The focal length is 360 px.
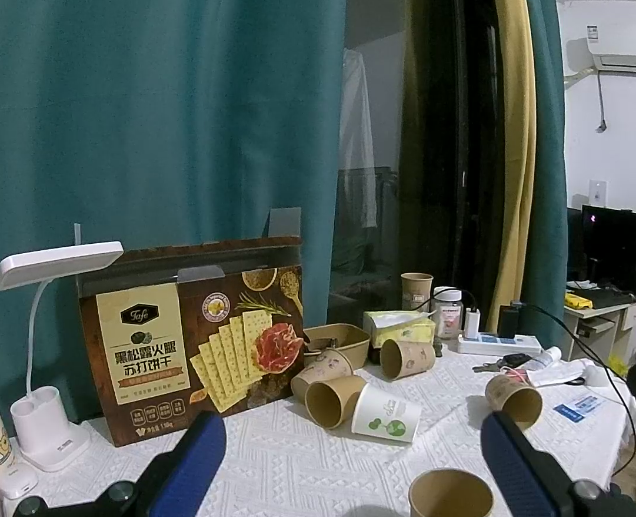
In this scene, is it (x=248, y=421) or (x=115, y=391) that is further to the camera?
(x=248, y=421)

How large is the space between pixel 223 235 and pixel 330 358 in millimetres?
282

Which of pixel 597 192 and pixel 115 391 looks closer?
pixel 115 391

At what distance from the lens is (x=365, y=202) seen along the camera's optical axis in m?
1.556

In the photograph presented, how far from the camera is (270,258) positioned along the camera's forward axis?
1.715 ft

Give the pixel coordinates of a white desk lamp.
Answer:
(40, 423)

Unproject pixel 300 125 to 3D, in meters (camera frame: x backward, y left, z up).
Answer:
(-0.595, 0.032, 0.230)

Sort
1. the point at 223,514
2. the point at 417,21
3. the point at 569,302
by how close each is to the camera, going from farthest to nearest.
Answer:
the point at 417,21
the point at 569,302
the point at 223,514

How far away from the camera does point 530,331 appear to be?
1.097 meters

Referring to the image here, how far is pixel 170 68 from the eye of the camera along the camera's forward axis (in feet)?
1.577

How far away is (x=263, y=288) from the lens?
0.515 meters

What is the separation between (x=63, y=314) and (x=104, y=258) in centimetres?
21.4

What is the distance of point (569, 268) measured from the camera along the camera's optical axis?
1504 mm

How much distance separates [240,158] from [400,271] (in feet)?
3.240

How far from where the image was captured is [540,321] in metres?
1.072

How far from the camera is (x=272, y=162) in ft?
2.001

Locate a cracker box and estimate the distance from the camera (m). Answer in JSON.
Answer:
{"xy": [195, 350], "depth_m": 0.459}

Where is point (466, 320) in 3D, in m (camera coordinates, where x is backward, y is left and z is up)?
(-0.717, -0.316, -0.127)

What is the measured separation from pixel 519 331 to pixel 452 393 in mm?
766
